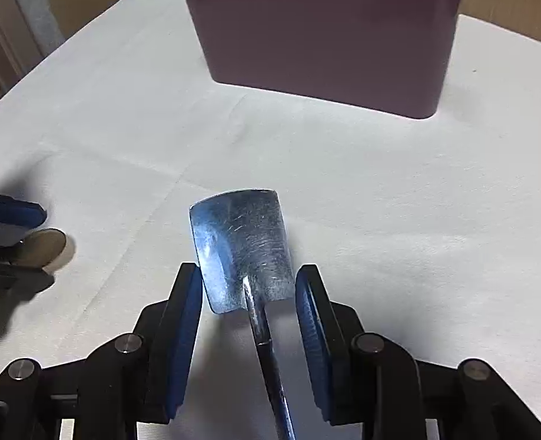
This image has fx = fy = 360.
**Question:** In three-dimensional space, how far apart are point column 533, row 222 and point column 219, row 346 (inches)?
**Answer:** Approximately 7.2 in.

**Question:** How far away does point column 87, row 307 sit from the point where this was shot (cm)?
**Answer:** I'd say 17.5 cm.

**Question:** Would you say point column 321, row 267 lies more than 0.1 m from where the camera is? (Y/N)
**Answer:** Y

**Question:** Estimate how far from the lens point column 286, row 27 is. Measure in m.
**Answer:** That's 0.204 m.

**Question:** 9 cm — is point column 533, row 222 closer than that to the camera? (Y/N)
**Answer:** N

